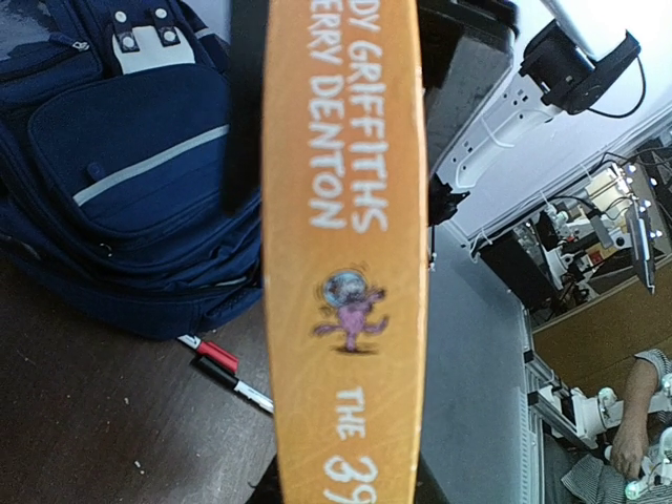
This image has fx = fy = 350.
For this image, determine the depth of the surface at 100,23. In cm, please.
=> about 24.3 cm
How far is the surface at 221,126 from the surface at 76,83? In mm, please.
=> about 152 mm
